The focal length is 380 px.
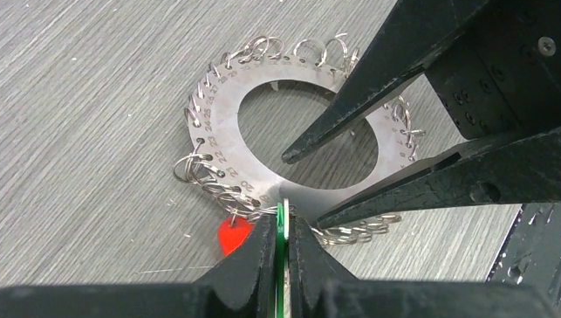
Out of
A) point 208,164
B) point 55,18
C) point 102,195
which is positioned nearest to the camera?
point 208,164

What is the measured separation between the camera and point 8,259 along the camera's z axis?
0.207 m

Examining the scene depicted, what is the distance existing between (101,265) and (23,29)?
0.531 ft

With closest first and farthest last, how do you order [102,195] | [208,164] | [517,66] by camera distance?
1. [517,66]
2. [208,164]
3. [102,195]

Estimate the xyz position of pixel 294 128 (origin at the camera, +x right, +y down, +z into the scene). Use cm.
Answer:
(0.9, -2.0, 25.4)

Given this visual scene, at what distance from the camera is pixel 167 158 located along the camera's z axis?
236mm

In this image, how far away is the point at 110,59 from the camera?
0.251m

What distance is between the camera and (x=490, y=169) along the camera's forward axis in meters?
0.114

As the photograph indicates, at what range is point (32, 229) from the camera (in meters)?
0.214

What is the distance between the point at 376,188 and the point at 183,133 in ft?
0.450

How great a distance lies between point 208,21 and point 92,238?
0.162m

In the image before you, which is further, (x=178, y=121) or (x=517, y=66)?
(x=178, y=121)

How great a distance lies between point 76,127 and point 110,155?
28 mm

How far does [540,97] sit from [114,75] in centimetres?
23.3

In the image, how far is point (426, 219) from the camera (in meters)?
0.248

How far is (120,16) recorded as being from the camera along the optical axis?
26.1 centimetres

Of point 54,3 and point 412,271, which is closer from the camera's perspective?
point 412,271

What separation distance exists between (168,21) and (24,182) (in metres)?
0.137

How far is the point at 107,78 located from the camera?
24.7 cm

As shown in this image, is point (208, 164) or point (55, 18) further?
point (55, 18)

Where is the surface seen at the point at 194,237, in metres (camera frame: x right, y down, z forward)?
(-0.052, 0.047, 0.224)

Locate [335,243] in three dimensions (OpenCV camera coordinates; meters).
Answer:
(0.034, 0.052, 0.231)

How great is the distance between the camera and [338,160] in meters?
0.252
